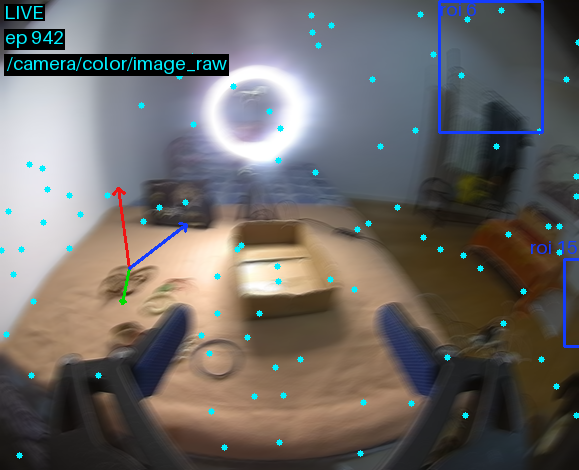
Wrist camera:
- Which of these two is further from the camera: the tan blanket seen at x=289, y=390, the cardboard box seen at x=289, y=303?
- The cardboard box
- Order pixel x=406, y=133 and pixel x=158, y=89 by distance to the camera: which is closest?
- Pixel x=158, y=89
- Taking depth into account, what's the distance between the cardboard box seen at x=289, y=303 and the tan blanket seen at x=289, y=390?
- ~14.0 cm
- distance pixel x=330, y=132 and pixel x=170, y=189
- ~151.0 cm
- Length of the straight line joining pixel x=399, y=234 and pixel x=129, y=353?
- ~164.9 cm
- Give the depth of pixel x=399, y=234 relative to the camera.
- ~145.3 cm
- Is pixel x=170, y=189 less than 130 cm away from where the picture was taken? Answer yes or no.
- Yes
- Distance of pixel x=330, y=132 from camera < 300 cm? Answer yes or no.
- Yes
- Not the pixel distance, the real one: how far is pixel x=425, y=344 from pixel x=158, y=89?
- ~143.6 cm
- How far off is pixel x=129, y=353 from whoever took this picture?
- ~6.1 cm
